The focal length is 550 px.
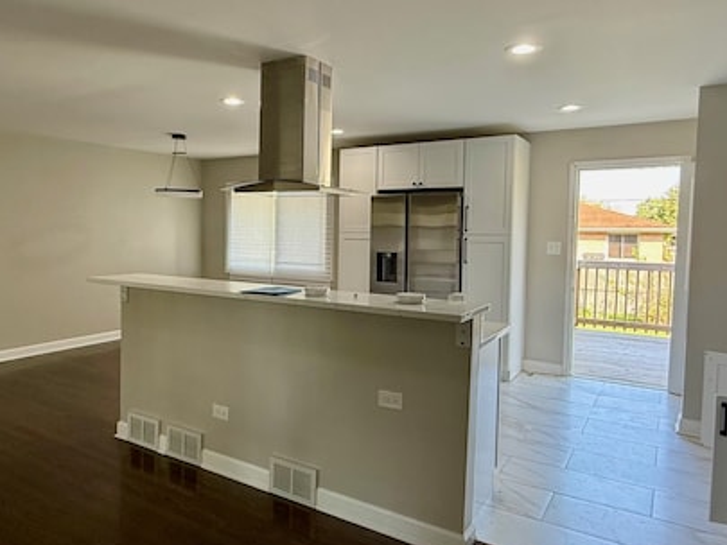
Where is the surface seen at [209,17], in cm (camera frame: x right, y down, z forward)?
(-74, -122, 250)

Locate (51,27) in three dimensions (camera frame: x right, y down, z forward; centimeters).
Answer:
(-159, -125, 256)

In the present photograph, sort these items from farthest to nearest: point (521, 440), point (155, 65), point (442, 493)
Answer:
point (521, 440)
point (155, 65)
point (442, 493)

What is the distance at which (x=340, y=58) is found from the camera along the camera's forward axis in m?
3.17

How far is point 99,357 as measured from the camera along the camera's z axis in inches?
225

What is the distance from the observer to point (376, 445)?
281cm

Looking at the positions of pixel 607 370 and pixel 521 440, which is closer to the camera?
pixel 521 440

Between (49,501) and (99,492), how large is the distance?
10.1 inches

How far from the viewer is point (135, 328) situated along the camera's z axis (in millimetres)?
3631

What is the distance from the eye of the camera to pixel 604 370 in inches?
238

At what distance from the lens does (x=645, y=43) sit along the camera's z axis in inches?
123

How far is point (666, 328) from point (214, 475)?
252 inches

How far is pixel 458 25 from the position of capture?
273 cm

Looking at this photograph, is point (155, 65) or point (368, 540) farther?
point (155, 65)

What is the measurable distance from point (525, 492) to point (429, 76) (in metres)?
2.58

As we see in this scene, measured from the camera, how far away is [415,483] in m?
2.71

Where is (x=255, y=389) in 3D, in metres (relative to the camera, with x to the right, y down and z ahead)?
(-0.64, 0.69, 3.14)

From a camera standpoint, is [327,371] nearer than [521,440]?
Yes

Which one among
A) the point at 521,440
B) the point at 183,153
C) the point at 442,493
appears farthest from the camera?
the point at 183,153

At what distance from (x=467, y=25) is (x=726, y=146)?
2363mm

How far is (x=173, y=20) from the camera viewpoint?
8.33 ft

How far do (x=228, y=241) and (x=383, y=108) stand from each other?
396 centimetres

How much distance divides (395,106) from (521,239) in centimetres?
204
